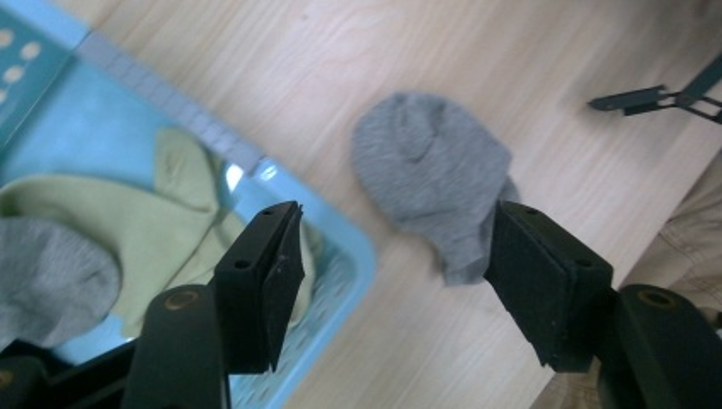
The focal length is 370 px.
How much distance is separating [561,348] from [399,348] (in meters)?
0.190

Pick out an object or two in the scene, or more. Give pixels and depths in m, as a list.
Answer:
- pale yellow-green garment [128,230]: 0.215 m

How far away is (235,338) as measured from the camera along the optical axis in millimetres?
72

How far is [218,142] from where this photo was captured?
0.145m

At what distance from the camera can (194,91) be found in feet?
0.726

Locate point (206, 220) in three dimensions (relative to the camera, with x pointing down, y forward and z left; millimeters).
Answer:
(9, 209, 87)

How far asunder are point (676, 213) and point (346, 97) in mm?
325

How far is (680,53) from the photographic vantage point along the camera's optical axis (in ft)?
0.821

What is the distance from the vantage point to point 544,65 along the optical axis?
241 mm

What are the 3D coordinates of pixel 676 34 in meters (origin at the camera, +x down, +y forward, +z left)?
(-0.115, 0.249, -0.214)

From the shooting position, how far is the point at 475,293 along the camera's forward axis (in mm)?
251

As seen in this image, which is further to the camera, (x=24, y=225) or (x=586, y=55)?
(x=586, y=55)

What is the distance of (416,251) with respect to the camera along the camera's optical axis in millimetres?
244

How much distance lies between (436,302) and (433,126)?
116 millimetres

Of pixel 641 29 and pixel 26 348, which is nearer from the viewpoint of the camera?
pixel 26 348

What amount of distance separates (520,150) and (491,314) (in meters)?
0.113

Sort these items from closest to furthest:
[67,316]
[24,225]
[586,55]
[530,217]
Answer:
[530,217]
[24,225]
[67,316]
[586,55]

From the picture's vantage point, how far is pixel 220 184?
224 mm
